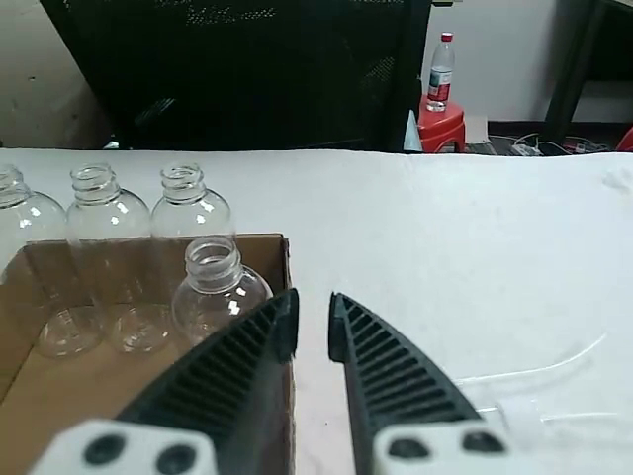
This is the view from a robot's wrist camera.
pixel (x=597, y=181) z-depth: 41.6 cm.
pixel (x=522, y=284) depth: 30.8 cm.
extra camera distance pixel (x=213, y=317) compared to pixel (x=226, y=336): 4.8 cm.
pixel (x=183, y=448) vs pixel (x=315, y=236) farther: Pixel (x=315, y=236).
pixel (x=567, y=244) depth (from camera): 34.2 cm.
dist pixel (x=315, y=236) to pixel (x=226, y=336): 23.9 cm.
